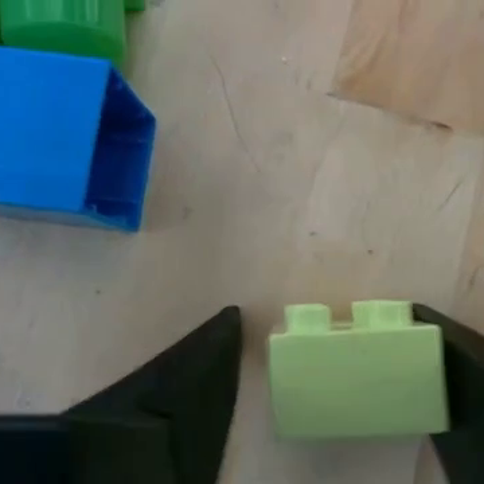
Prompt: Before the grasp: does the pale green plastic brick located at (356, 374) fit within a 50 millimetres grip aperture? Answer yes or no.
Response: yes

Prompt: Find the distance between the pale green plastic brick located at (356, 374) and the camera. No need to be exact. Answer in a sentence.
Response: The camera sees the pale green plastic brick located at (356, 374) at a depth of 77 millimetres.

